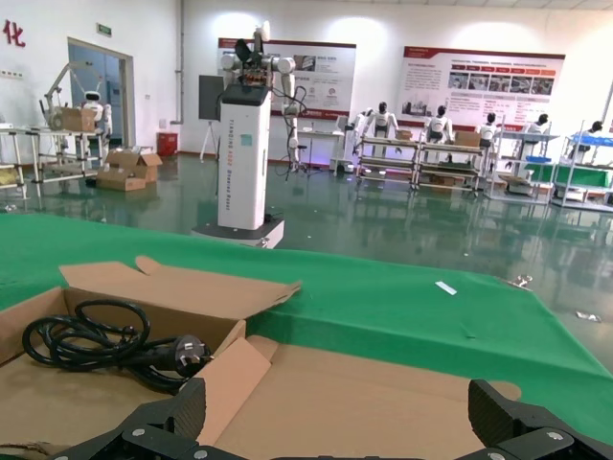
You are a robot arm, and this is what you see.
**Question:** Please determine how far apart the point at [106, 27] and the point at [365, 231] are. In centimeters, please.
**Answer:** 490.4 centimeters

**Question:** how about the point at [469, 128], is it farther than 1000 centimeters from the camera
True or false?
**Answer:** false

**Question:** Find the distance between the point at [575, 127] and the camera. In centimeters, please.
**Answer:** 564.7 centimeters

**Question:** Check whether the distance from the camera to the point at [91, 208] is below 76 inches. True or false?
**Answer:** false

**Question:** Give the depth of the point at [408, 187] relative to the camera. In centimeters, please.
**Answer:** 579.8 centimeters

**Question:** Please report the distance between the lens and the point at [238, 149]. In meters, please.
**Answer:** 2.462 meters

